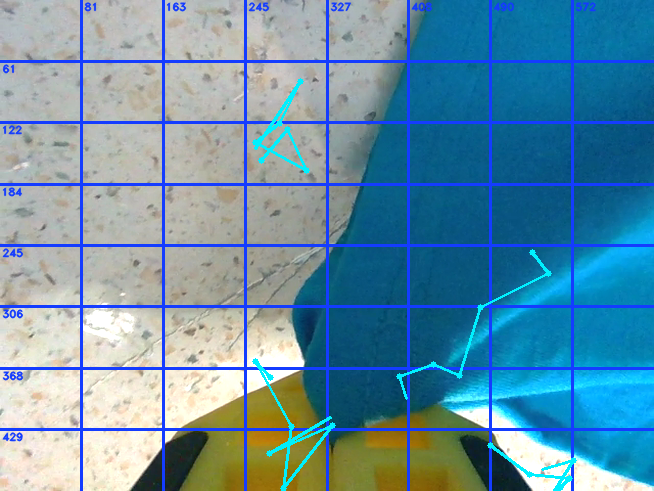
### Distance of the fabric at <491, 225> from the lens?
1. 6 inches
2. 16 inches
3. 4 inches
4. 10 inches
3

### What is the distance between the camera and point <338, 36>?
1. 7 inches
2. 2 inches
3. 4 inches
3

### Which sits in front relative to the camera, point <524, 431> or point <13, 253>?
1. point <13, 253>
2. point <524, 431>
1

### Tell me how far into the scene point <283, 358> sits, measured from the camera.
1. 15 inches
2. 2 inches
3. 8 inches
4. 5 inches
4

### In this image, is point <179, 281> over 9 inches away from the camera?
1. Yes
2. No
2

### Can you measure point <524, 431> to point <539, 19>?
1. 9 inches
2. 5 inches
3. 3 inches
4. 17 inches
2

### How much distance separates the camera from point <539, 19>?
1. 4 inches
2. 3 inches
1

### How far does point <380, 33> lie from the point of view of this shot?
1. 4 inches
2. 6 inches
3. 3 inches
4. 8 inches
1

